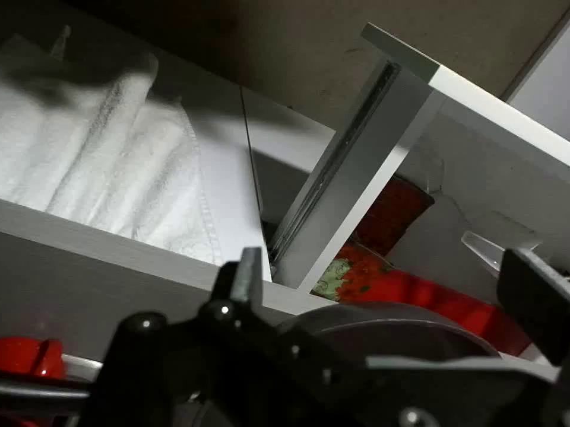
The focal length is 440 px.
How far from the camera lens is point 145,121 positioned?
25.53 inches

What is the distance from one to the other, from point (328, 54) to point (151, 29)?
0.42 meters

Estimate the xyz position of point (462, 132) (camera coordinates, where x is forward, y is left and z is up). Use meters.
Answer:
(0.523, -0.216, 0.099)

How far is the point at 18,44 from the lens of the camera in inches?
23.67

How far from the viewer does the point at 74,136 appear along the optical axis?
20.28 inches

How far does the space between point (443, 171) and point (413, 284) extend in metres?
0.19

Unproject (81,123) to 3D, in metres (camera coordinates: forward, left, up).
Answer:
(0.535, 0.246, 0.109)

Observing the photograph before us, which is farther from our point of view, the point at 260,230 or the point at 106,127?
the point at 260,230

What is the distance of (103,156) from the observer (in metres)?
0.51

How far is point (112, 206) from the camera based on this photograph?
0.47 m

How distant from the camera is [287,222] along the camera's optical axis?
23.92 inches

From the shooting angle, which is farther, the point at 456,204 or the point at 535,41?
the point at 535,41

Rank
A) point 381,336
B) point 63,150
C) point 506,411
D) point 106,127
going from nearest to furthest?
point 506,411 → point 381,336 → point 63,150 → point 106,127

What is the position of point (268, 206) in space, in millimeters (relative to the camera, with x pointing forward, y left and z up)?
(694, 26, 11)

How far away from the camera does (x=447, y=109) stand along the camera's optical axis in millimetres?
382

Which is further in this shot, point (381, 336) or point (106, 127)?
point (106, 127)

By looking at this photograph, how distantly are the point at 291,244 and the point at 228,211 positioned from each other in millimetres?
117

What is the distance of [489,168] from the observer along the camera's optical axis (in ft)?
1.83

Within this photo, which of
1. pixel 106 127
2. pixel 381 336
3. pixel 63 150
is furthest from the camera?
pixel 106 127

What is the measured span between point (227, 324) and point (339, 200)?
0.39 m

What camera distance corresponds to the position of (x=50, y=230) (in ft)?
1.12

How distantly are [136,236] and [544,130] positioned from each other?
0.40 metres

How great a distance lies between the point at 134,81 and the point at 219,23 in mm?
452
